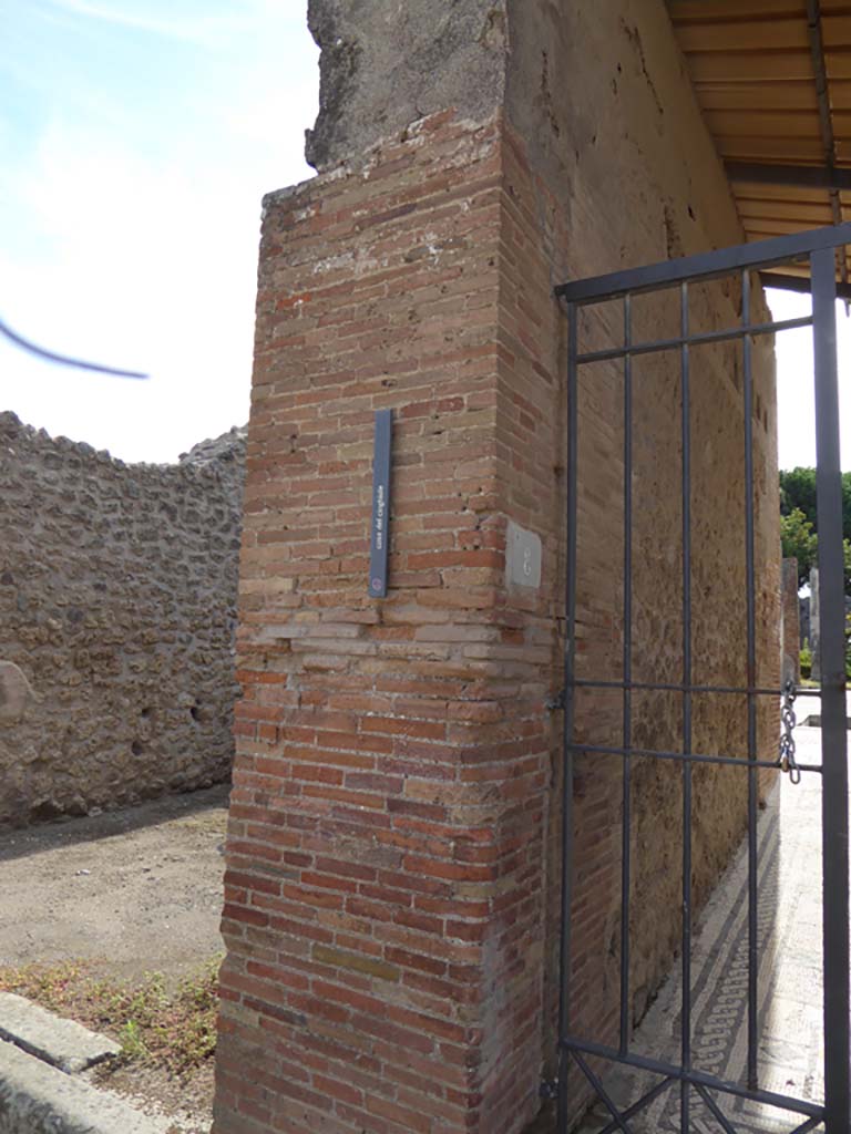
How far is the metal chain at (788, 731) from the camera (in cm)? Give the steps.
Edge pixels: (788, 680), (792, 784)
Real size: about 34.4 cm
Size in pixels = sqrt((792 - 788)^2 + (784 - 680)^2) = 104 px
Focal length: about 790 px
Distance from the camera = focal length * real size / size in pixels = 790 * 34.4 / 104 = 261.3 cm
